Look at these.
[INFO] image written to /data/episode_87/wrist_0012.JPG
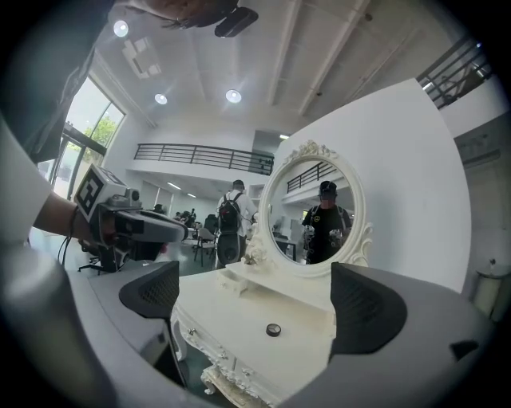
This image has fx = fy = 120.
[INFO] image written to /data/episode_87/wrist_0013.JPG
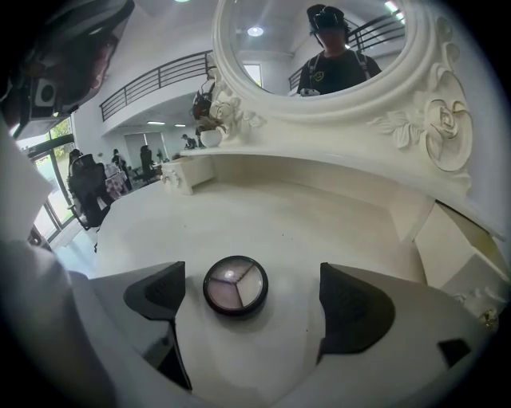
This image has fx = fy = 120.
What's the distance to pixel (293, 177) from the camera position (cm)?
27 cm

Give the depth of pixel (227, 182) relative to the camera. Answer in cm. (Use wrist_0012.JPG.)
379 cm

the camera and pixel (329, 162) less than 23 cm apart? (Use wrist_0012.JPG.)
No

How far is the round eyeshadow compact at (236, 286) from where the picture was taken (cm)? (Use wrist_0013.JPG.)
8 cm

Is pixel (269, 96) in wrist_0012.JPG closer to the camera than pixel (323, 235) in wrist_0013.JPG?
No

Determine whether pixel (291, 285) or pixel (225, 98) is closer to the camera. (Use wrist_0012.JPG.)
Pixel (291, 285)

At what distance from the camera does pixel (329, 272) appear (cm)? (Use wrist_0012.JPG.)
44 cm

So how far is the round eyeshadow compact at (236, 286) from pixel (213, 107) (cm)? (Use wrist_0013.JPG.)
47 cm

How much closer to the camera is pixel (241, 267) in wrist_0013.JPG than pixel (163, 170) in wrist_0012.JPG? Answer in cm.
333 cm

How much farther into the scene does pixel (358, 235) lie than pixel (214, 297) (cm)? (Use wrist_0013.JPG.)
5 cm

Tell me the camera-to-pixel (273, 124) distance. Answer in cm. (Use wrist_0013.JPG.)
25 cm

